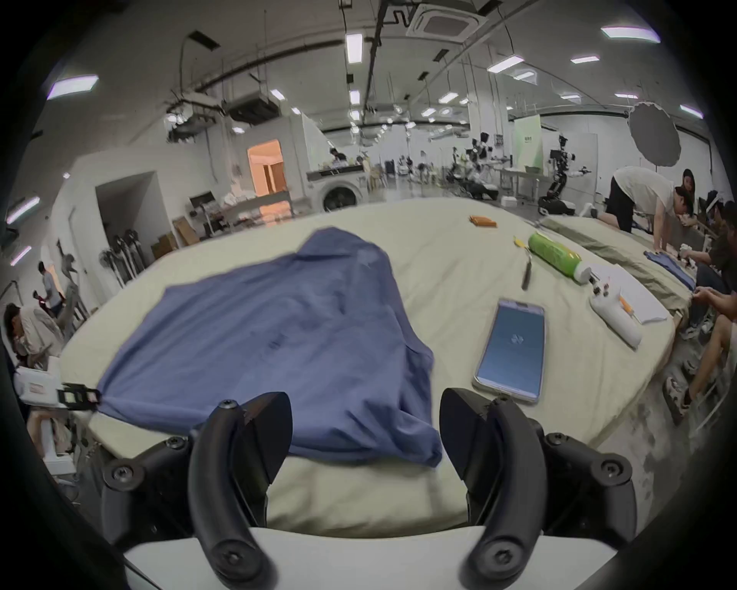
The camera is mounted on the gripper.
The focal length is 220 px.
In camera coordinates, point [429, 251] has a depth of 47 centimeters.
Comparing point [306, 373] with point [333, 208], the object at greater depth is point [333, 208].
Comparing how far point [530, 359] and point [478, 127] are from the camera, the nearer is point [530, 359].
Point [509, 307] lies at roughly 26 centimeters from the camera.
